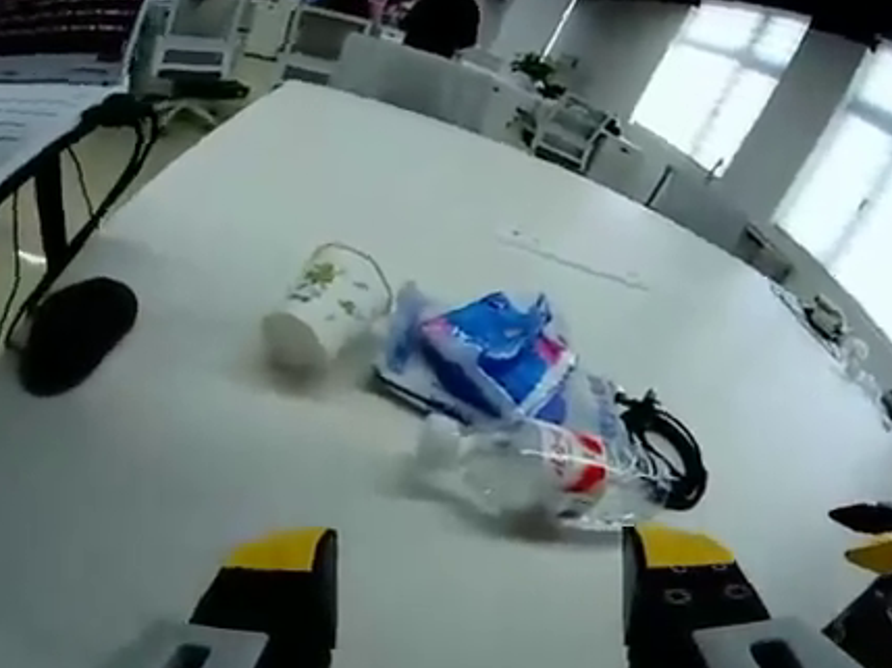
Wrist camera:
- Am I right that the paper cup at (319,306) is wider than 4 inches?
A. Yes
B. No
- B.
